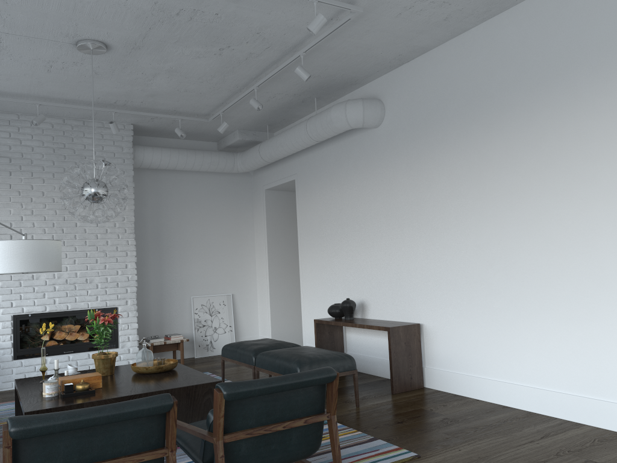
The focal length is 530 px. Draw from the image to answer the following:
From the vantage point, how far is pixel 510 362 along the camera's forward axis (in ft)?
14.3

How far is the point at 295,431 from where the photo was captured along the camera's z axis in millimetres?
2686

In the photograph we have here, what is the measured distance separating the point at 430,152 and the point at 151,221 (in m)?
4.30

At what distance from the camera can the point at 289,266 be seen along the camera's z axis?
27.2 feet

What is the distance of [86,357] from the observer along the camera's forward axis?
6506 mm

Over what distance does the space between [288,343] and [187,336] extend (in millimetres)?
2884

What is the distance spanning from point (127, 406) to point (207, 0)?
119 inches

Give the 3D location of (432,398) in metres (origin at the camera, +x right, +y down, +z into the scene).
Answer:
(1.10, 1.48, 4.74)

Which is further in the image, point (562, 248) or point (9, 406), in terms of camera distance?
point (9, 406)

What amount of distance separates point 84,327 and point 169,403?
4.81 m

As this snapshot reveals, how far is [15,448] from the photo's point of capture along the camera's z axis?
2.05 meters

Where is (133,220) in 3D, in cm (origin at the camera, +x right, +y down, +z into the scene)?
(-227, -14, 693)

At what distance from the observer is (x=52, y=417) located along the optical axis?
2054mm

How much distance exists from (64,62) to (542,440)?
16.5 feet

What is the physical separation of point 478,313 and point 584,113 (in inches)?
72.2

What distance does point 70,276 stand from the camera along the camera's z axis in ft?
21.3

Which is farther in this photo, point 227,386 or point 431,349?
point 431,349

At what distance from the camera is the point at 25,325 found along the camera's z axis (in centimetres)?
622

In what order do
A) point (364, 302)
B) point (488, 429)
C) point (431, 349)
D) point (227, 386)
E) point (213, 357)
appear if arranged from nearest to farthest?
1. point (227, 386)
2. point (488, 429)
3. point (431, 349)
4. point (364, 302)
5. point (213, 357)

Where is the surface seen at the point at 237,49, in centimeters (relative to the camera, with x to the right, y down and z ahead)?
(-65, -166, 487)

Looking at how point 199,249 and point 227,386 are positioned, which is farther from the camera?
point 199,249

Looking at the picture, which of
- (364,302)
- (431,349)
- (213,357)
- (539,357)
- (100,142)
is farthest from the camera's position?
(213,357)

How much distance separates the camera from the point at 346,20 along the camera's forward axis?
13.9 ft
